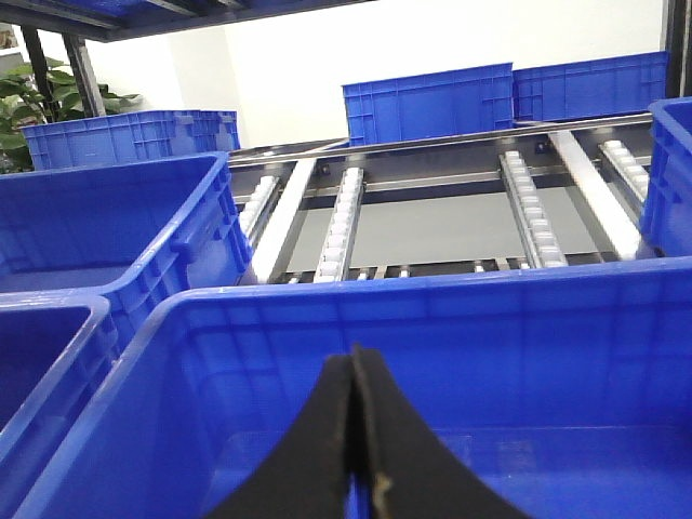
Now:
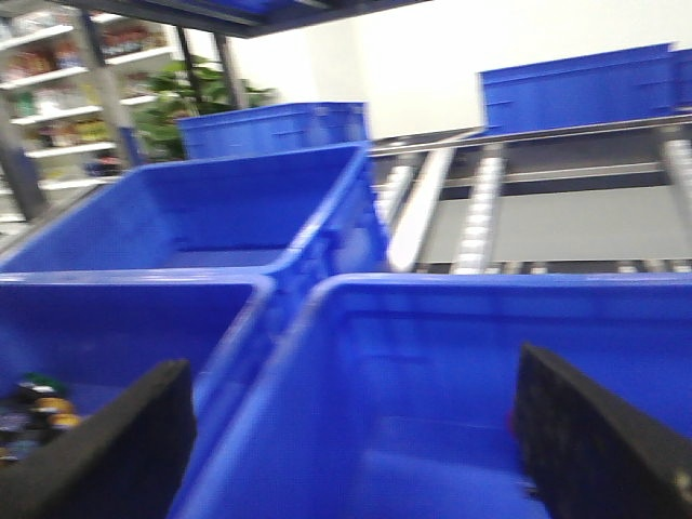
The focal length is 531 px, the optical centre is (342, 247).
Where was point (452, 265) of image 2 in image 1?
[315, 273]
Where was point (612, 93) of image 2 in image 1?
[461, 108]
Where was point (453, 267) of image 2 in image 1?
[316, 275]
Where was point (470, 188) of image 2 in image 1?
[334, 197]
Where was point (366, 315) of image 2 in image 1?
[212, 330]
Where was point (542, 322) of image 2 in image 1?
[380, 325]
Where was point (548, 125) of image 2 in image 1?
[407, 137]
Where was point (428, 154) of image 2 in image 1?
[295, 164]
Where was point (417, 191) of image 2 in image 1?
[282, 201]
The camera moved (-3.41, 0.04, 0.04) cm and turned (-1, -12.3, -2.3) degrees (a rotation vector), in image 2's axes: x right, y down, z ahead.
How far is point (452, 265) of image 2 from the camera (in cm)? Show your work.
Match in image 1: (315, 273)
Lens distortion: small
Without the rotation = (315, 273) rotated by (1, 12.3, 2.3) degrees = (429, 265)
Parallax in x = 429 - 452 = -23 px
Pixels from centre = 429 - 342 = 87 px
Depth = (focal length * move right - pixels from centre * move ahead) / parallax = (531 * (-3.41) - 87 * 0.04) / (-23) = (-1810.71 - 3.48) / (-23) = -1814.19 / (-23) = 78.9 cm
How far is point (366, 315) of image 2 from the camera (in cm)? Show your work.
Match in image 1: (212, 330)
Lens distortion: small
Without the rotation = (212, 330) rotated by (1, 12.3, 2.3) degrees = (326, 315)
Parallax in x = 326 - 366 = -40 px
Pixels from centre = 326 - 342 = -16 px
Depth = (focal length * move right - pixels from centre * move ahead) / parallax = (531 * (-3.41) - (-16) * 0.04) / (-40) = (-1810.71 - (-0.64)) / (-40) = -1810.07 / (-40) = 45.3 cm
